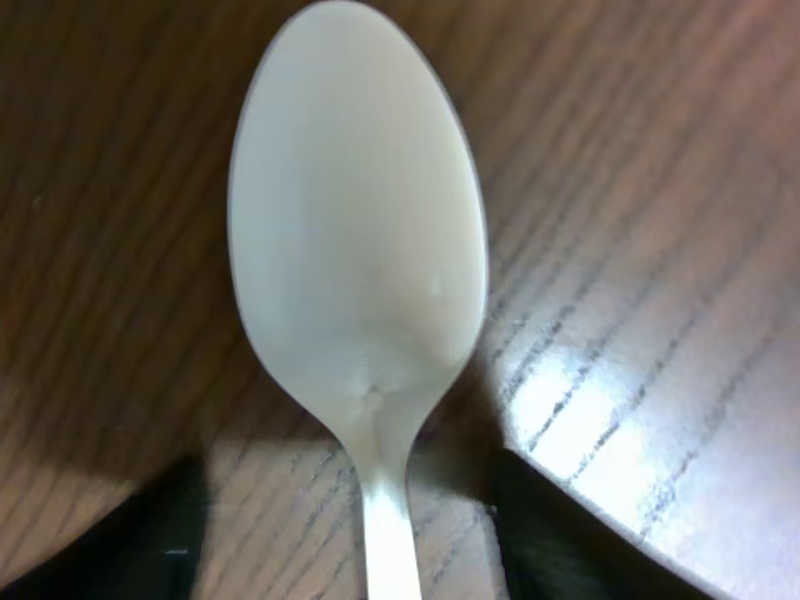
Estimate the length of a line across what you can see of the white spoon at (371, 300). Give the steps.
True size ~ 3.7 cm
Opposite edges: (239, 300), (484, 300)
Size in pixels = 484 - 239 = 245 px
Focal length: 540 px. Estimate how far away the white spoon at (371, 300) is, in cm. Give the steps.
Distance from the camera = focal length * true size / size in pixels = 540 * 3.7 / 245 = 8.2 cm
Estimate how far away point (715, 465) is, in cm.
9.5
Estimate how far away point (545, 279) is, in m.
0.084
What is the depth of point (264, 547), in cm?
10.2
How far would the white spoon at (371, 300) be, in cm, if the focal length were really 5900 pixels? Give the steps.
Distance from the camera = focal length * true size / size in pixels = 5900 * 3.7 / 245 = 89.1 cm
